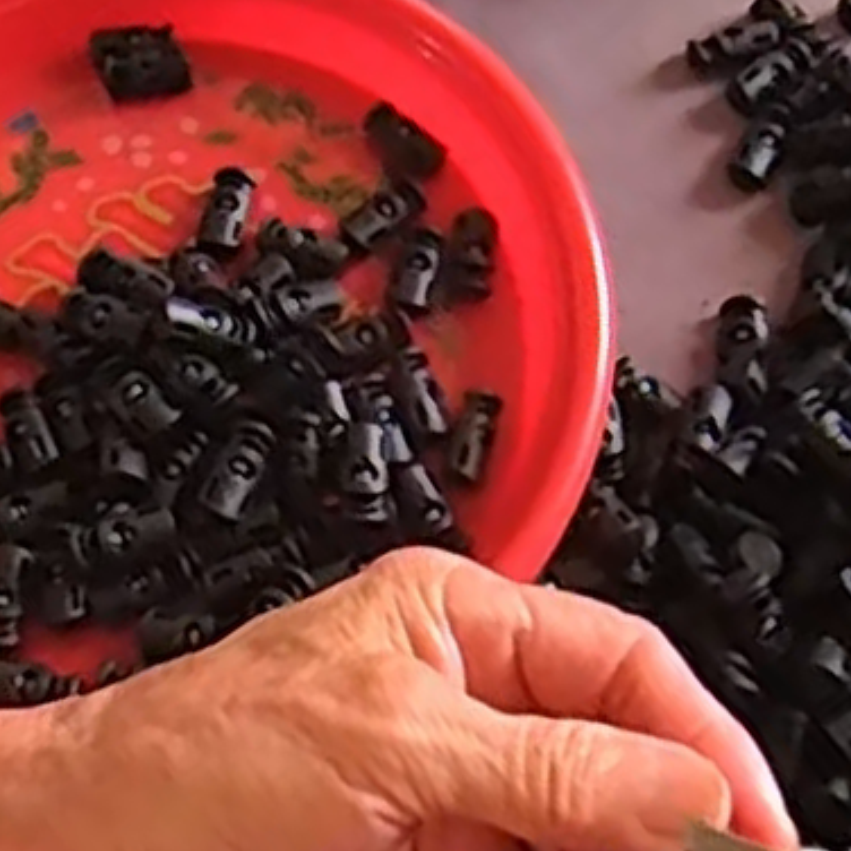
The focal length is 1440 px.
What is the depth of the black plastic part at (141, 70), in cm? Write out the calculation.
Edges: (91, 66), (191, 66)
Physical size: about 3.2 cm
Apparent size = 191 - 91 = 100 px
Depth = focal length * physical size / apparent size = 1440 * 3.2 / 100 = 46.1 cm
